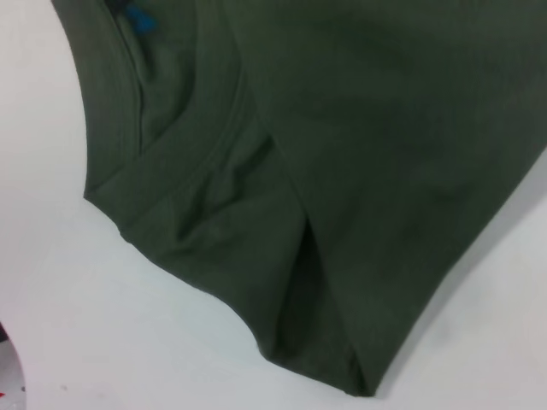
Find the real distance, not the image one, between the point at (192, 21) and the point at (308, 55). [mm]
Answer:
The segment joining the point at (192, 21) and the point at (308, 55) has a length of 57 mm.
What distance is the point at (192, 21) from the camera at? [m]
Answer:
Along the camera's viewing axis, the point at (192, 21) is 0.241 m out.
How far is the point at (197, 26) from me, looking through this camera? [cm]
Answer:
The point at (197, 26) lies at roughly 24.1 cm from the camera.
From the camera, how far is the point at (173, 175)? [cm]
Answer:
Looking through the camera, the point at (173, 175) is about 23.8 cm away.
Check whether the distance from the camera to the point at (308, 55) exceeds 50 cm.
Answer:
no
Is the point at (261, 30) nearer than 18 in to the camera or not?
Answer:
yes
